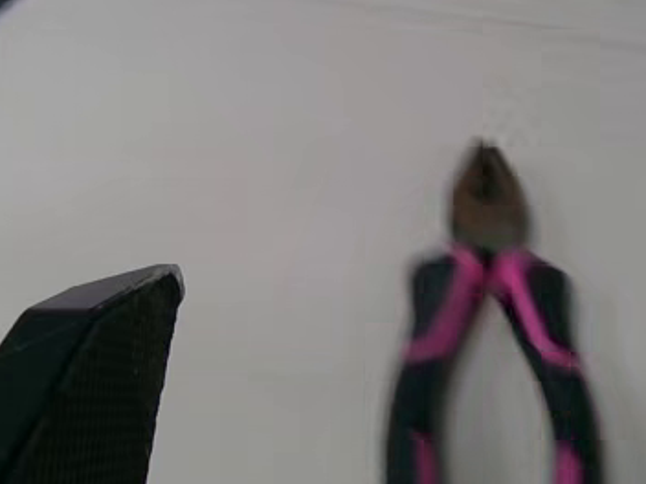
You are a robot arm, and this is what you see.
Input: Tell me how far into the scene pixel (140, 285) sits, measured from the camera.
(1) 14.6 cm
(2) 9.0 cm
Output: (2)
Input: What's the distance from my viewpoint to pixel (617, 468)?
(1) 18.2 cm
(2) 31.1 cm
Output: (1)
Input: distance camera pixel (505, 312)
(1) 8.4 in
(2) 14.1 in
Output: (1)
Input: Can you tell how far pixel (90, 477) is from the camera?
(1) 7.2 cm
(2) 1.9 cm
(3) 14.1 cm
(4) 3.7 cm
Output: (1)
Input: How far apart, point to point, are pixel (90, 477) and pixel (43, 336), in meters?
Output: 0.015 m
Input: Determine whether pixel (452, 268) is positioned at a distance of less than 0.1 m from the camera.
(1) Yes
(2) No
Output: (2)
